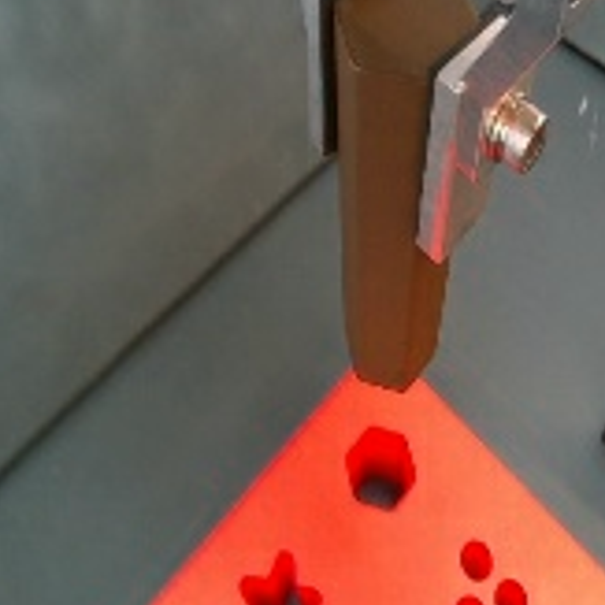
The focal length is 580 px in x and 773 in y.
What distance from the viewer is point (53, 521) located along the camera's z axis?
1.152ft

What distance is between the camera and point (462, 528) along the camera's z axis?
0.901 ft

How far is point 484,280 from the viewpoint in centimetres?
39.7

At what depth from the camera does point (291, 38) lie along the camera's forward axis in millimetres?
432

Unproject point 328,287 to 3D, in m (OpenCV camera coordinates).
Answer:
(0.019, -0.008, 0.405)

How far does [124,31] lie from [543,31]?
33.1 centimetres

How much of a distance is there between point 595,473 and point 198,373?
0.250 m

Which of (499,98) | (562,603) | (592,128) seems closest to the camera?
(499,98)

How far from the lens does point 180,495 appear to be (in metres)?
0.350

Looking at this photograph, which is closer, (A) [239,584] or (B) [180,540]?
(A) [239,584]

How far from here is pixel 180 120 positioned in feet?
1.306

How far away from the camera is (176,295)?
0.404m

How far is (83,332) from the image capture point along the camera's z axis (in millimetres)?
379

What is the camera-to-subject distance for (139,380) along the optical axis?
38.7 centimetres

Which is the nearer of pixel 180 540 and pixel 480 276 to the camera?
pixel 180 540

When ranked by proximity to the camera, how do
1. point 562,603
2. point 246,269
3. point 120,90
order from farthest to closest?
point 246,269 > point 120,90 > point 562,603

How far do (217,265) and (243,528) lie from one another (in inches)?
6.79

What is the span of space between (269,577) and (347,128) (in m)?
0.190

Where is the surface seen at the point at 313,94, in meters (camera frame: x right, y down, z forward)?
(0.003, -0.039, 0.146)

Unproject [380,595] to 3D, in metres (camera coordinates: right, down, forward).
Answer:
(0.036, 0.101, 0.266)

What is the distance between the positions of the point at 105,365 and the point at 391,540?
0.209 meters

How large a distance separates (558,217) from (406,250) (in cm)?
31.4

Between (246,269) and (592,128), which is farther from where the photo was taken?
(592,128)
